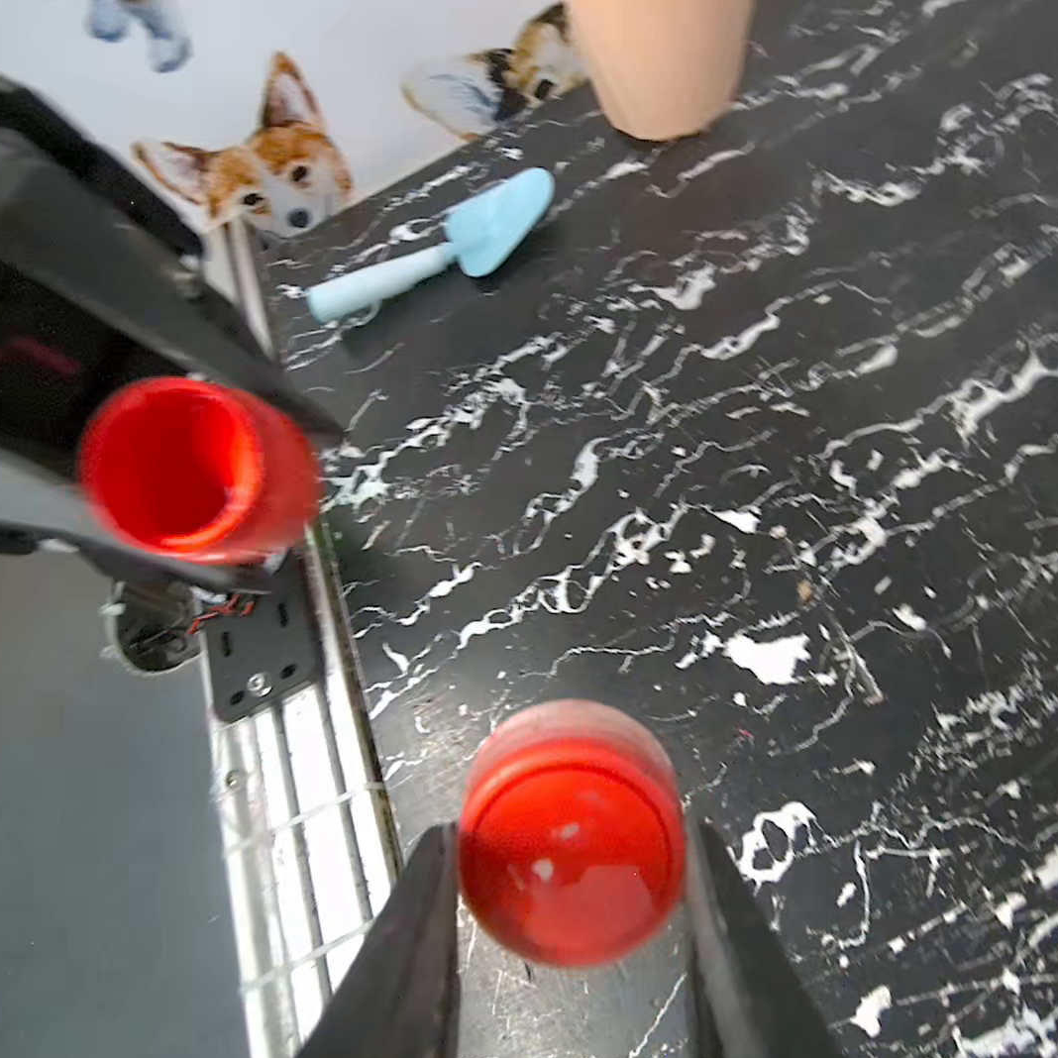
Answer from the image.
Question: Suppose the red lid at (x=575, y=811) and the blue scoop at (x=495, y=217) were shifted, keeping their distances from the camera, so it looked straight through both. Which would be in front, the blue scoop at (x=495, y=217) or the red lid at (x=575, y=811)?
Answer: the red lid

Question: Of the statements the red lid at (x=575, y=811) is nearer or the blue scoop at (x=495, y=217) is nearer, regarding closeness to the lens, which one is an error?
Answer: the blue scoop is nearer

